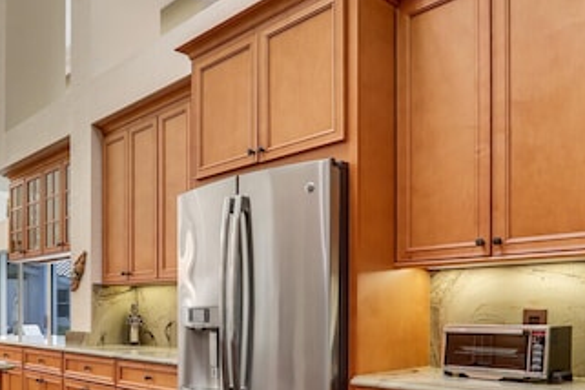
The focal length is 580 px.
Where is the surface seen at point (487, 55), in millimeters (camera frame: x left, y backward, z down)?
(-708, -2472, -508)

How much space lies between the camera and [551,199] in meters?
2.28

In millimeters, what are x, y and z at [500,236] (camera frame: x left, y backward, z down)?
(-750, -2350, 166)

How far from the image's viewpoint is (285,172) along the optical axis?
2492 mm

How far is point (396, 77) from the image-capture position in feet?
8.81

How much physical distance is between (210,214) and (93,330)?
6.21 feet

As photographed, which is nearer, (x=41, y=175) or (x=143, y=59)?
(x=143, y=59)

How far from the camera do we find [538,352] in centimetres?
222

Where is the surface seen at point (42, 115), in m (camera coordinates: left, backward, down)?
(2.15, -4.87, -0.70)

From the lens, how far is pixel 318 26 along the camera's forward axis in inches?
103

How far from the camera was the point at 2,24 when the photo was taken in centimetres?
529

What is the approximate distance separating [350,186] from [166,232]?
5.43 feet

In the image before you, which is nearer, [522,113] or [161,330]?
[522,113]

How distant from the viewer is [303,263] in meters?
2.38

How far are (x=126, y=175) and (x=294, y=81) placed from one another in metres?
1.83

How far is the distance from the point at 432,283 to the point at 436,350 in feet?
0.99

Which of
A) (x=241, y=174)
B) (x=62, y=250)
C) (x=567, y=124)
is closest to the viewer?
(x=567, y=124)

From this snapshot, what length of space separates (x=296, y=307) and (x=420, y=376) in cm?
54

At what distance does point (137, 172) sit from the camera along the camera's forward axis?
3.97 meters

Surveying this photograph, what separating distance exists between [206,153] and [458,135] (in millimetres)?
1169

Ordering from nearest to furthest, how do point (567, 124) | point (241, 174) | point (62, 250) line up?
1. point (567, 124)
2. point (241, 174)
3. point (62, 250)

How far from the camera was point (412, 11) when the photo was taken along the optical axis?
8.88 ft

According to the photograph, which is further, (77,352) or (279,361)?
(77,352)
